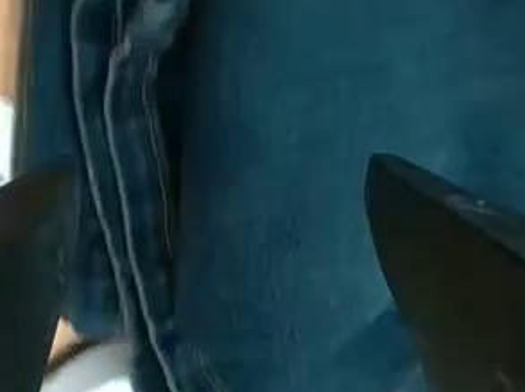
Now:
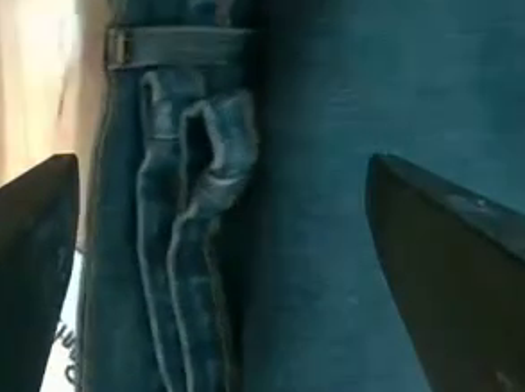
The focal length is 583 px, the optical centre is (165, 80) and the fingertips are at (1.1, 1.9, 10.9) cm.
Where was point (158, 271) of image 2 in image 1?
[95, 117]
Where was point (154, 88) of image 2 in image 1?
out of view
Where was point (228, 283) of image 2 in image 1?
[165, 117]
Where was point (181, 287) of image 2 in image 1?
[119, 133]
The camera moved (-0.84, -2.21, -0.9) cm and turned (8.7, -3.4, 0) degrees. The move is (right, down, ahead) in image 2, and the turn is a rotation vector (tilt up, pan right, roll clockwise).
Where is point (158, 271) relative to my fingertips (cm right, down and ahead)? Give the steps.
In image 1: (95, 117)
Lens distortion: small
Without the rotation = (95, 117) rotated by (-8.7, 3.4, 0) degrees = (129, 207)
Shift in y = 207 − 271 = -64 px
Pixels from centre = 207 − 80 = 127 px
Depth = (focal length × move down − pixels from centre × move ahead) / shift = (583 × (-2.21) − 127 × (-0.9)) / (-64) = (-1288.43 − (-114.3)) / (-64) = -1174.13 / (-64) = 18.3 cm
Right of the camera = (x − centre x) × depth / focal length = (158 − 165) × 18.3 / 583 = -0.2 cm
Down from the camera = (y − centre y) × depth / focal length = (271 − 80) × 18.3 / 583 = 6.0 cm
From the fingertips = (right, down, depth) − fingertips = (-0.2, 6.0, 18.3) − (1.1, 1.9, 10.9) = (-1.3, 4.1, 7.4) cm
Between the fingers? no
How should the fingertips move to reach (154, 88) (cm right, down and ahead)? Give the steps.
In image 1: out of view, so can't triangulate
Depth by eye ≈ 16.7 cm
Right of the camera = (x − centre x) × depth / focal length = (154 − 165) × 16.7 / 583 = -0.3 cm
Down from the camera = (y − centre y) × depth / focal length = (88 − 80) × 16.7 / 583 = 0.2 cm
From the fingertips = (right, down, depth) − fingertips = (-0.3, 0.2, 16.7) − (1.1, 1.9, 10.9) = (-1.4, -1.7, 5.8) cm
Between the fingers? no
